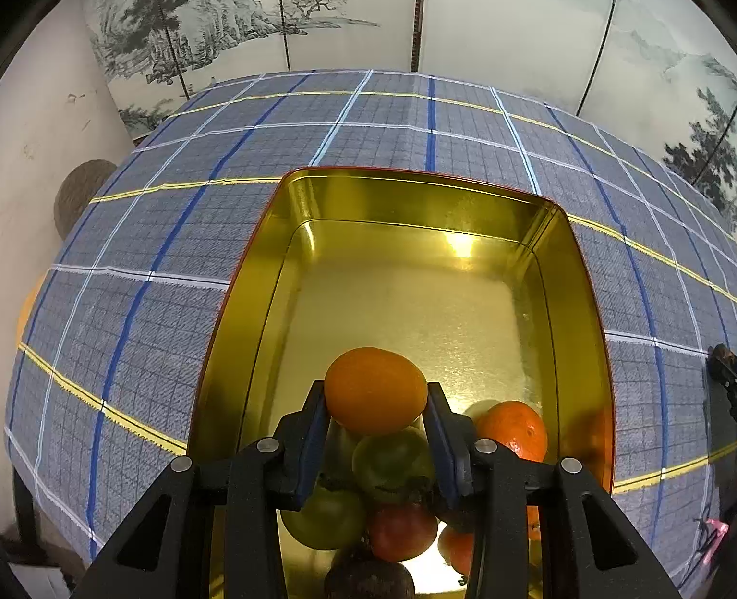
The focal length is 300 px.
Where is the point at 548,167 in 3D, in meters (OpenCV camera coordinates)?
(0.194, -0.146, 0.255)

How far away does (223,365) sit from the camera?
4.59 inches

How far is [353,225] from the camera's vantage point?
0.650ft

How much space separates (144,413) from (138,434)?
0.01 meters

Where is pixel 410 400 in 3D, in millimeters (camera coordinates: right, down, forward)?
(15, 35, 98)

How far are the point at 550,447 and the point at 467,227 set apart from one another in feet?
0.49

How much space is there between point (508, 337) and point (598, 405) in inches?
2.73

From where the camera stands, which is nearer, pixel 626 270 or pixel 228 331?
pixel 228 331

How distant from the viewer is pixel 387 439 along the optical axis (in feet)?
0.35

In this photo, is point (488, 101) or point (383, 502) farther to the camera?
point (488, 101)

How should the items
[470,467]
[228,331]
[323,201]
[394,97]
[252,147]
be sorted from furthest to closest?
[394,97], [252,147], [323,201], [228,331], [470,467]

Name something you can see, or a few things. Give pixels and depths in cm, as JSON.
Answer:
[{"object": "tin", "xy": [412, 198], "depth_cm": 17.5}, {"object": "piled fruit", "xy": [393, 491], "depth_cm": 9.6}]

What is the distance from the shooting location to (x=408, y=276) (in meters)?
0.18

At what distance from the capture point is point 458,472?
0.221 ft

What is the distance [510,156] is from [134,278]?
372 mm

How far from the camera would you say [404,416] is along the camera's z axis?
0.10 m

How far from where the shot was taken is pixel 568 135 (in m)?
0.31

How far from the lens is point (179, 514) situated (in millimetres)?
45
